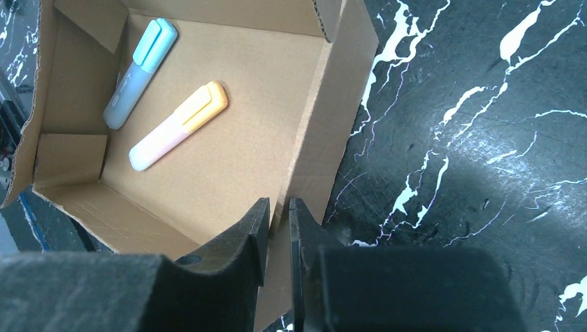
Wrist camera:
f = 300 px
As a diptych made by cutting this image in two, which panel shows the pale blue highlighter at (160, 34), left or right?
1) right 2) left
Answer:
2)
If the pale blue highlighter at (160, 34) were moved farther out on its current side of the gripper, which way would it go in the image, left or right?
1) right 2) left
Answer:
2)
Should the operator aim the camera further right or left to frame the pink highlighter at (204, 104) in the middle?
1) right 2) left
Answer:
2)
